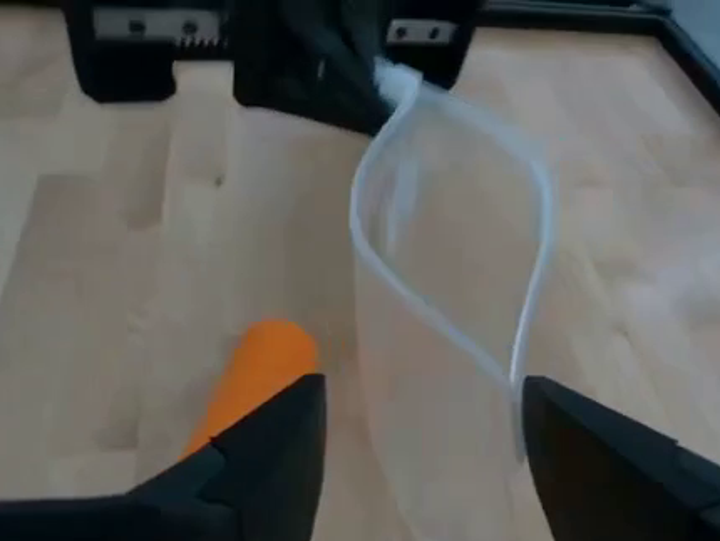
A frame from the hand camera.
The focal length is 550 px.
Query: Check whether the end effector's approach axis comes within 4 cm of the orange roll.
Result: No
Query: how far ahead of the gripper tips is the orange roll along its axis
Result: Around 15.5 cm
